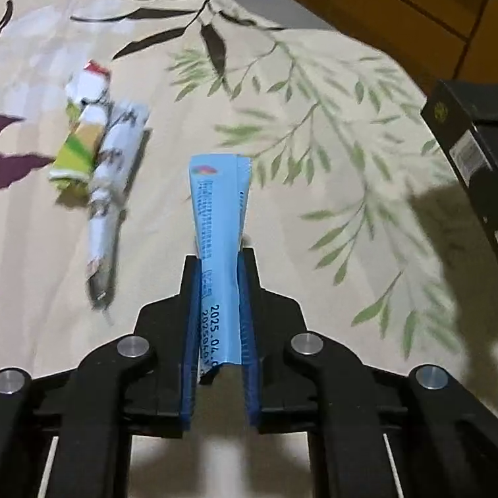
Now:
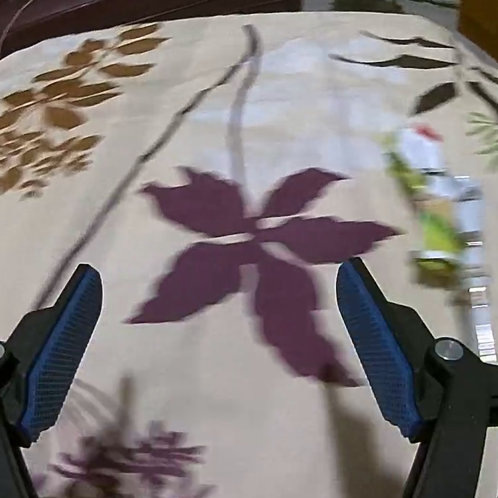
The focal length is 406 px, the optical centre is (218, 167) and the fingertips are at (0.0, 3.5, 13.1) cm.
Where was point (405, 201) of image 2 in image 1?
[69, 132]
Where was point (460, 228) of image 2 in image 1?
[99, 149]
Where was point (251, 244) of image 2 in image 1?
out of view
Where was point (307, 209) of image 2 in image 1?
out of view
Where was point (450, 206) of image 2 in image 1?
[99, 131]
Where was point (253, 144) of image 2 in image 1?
out of view
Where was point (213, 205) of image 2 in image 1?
out of view
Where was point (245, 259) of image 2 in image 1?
out of view
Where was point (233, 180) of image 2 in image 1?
out of view
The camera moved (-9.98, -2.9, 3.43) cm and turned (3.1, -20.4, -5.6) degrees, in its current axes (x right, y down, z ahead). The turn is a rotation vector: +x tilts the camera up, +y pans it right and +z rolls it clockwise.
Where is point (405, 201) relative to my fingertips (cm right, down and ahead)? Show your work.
Match in image 1: (69, 132)
Lens distortion: too large to triangulate
Depth: about 19.8 cm
Right of the camera: about 9.9 cm
Down from the camera: about 1.8 cm
From the fingertips = (right, down, depth) - fingertips = (9.9, 1.8, 19.8) - (0.0, 3.5, 13.1) = (9.9, -1.7, 6.7) cm
Between the fingers? no
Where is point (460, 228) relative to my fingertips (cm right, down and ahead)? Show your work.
Match in image 1: (99, 149)
Lens distortion: too large to triangulate
Depth: about 16.1 cm
Right of the camera: about 11.2 cm
Down from the camera: about 2.8 cm
From the fingertips = (right, down, depth) - fingertips = (11.2, 2.8, 16.1) - (0.0, 3.5, 13.1) = (11.2, -0.7, 3.0) cm
Between the fingers? no
